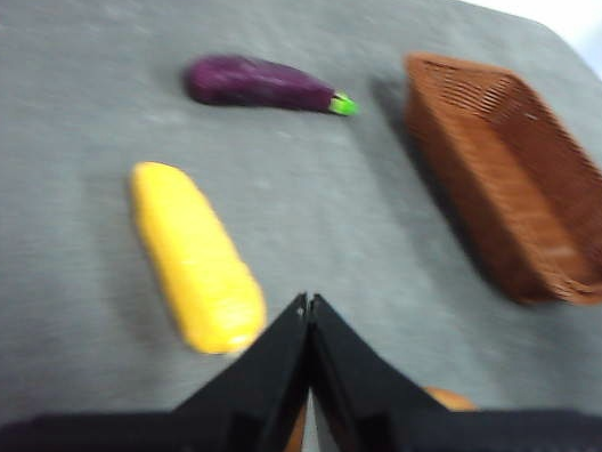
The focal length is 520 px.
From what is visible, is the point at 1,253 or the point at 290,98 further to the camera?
the point at 290,98

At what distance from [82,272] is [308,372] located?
0.22m

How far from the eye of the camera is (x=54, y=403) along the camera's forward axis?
0.25 metres

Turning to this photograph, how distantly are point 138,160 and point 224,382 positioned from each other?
303 mm

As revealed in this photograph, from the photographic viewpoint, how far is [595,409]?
402 millimetres

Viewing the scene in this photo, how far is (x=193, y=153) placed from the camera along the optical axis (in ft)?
1.28

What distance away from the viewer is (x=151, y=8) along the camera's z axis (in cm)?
48.9

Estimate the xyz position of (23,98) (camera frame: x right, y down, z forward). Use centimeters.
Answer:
(-18.9, -8.7, 35.5)

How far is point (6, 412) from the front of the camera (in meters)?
0.24

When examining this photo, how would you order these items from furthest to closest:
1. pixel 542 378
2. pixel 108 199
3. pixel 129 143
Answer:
pixel 542 378, pixel 129 143, pixel 108 199

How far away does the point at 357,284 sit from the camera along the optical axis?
1.237ft

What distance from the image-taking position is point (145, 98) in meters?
0.41

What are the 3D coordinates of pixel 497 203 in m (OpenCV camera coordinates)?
(0.159, -0.018, 0.417)

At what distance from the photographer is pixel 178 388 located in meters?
0.28

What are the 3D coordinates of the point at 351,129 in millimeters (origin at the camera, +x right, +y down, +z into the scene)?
(50, -95, 504)

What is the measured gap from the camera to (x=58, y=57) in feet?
1.30

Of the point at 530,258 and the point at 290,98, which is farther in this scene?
the point at 290,98

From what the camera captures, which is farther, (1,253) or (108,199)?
(108,199)

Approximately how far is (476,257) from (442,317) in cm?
9.0

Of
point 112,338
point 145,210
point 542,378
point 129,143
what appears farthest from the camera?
point 542,378

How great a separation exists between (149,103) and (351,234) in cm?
18.9

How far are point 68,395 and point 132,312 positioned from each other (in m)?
0.05

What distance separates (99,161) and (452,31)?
63.0 centimetres
